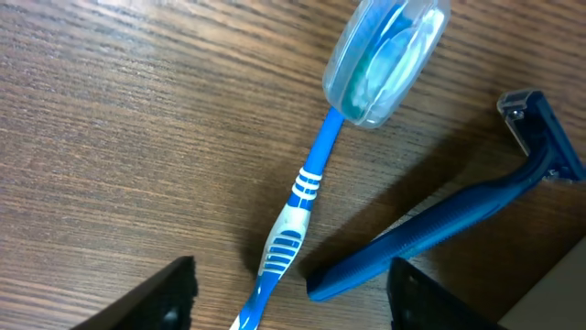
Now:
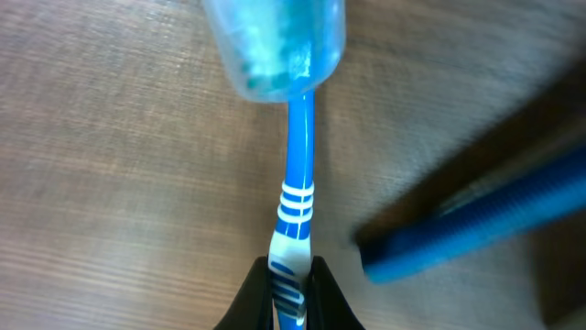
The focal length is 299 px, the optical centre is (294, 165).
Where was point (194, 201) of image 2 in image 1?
[187, 249]
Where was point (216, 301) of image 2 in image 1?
out of view
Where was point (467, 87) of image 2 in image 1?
[379, 172]
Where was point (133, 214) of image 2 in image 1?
[136, 260]
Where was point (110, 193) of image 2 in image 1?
[120, 244]
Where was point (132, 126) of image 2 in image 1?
[146, 195]
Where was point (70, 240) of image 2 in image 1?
[78, 283]
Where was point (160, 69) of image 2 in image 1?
[172, 158]
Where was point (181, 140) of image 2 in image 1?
[182, 204]
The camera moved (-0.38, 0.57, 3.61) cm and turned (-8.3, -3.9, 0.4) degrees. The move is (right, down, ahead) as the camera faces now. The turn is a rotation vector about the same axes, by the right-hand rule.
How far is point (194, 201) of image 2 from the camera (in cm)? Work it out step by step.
Same point in image 1: (187, 249)
Lens distortion: small
Corrected for the turn = (187, 249) rotated by (8.3, 3.9, -0.4) degrees = (213, 203)
Disparity in x = 213 - 194 = 19 px
Pixels from centre = 213 - 294 = -81 px
Depth = (focal length × move right - pixels from centre × move ahead) / disparity = (299 × (-0.38) - (-81) × 3.61) / 19 = (-113.62 - (-292.41)) / 19 = 178.79 / 19 = 9.4 cm
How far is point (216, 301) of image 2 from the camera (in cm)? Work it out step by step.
Same point in image 1: out of view, so can't triangulate
Estimated depth ≈ 13.6 cm
